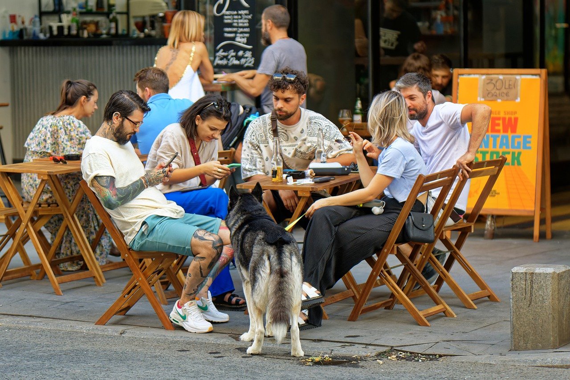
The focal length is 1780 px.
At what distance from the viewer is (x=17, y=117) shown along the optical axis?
22.9 m

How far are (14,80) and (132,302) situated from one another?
463 inches

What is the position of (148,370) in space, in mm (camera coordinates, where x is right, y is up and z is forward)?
(-714, -943, 9297)

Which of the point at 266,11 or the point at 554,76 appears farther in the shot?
the point at 554,76

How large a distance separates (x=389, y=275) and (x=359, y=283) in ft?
7.23

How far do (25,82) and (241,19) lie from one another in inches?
199

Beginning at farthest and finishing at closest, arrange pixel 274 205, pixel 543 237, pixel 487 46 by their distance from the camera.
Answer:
pixel 487 46
pixel 543 237
pixel 274 205

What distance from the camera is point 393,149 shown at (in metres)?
10.9

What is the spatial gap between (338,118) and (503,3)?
10.5 ft

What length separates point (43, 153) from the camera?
14.2m

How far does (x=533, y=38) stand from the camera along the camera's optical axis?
21781 millimetres

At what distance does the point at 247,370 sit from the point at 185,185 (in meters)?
3.16

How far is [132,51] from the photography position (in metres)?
20.7

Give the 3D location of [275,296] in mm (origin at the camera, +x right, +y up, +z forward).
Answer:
(-50, -551, 9234)

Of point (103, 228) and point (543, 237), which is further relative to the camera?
point (543, 237)

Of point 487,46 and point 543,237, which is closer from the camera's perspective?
point 543,237

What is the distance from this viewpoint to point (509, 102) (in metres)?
16.5

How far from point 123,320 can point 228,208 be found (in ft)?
4.58

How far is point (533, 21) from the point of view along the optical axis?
71.4 ft

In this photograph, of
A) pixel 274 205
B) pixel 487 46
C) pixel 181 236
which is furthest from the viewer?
pixel 487 46

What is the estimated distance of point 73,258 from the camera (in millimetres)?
14406

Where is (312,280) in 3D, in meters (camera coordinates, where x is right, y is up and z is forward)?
(0.16, -0.53, 10.44)

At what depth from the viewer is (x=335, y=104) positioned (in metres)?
20.5
